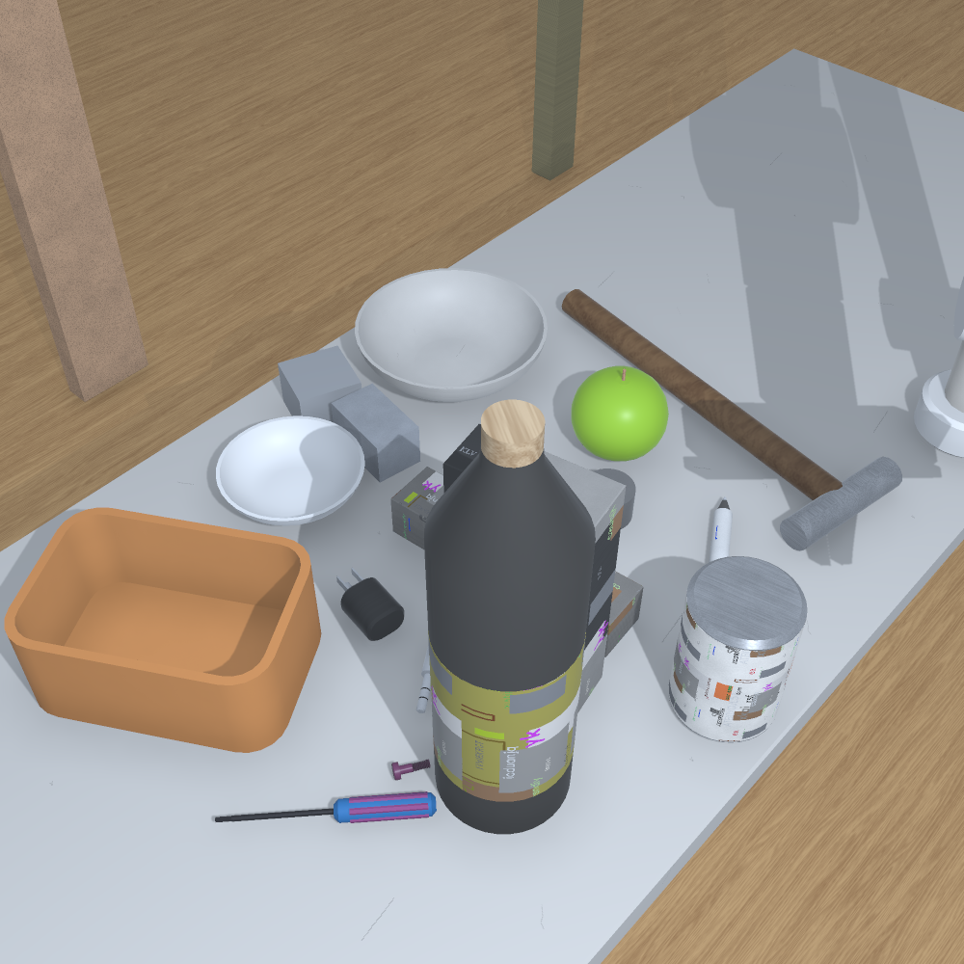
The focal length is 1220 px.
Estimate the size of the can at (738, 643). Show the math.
True size ≈ 12.5 cm
Edges: (719, 740), (756, 558)
Size in pixels = sqrt((756 - 719)^2 + (740 - 558)^2) = 186 px
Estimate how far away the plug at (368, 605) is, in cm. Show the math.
True size ≈ 4.8 cm
Edges: (347, 582), (393, 631)
Size in pixels = sqrt((393 - 347)^2 + (631 - 582)^2) = 67 px
Distance = focal length * true size / size in pixels = 1220 * 4.8 / 67 = 87.4 cm
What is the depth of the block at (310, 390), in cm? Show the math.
True size ≈ 6.4 cm
Edges: (284, 398), (357, 377)
Size in pixels = sqrt((357 - 284)^2 + (398 - 377)^2) = 76 px
Distance = focal length * true size / size in pixels = 1220 * 6.4 / 76 = 102.7 cm
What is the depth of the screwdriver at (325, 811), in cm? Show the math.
True size ≈ 13.7 cm
Edges: (215, 819), (435, 804)
Size in pixels = sqrt((435 - 215)^2 + (819 - 804)^2) = 221 px
Distance = focal length * true size / size in pixels = 1220 * 13.7 / 221 = 75.6 cm
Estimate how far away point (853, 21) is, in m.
3.459
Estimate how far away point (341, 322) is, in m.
2.506
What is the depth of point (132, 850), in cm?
75.5
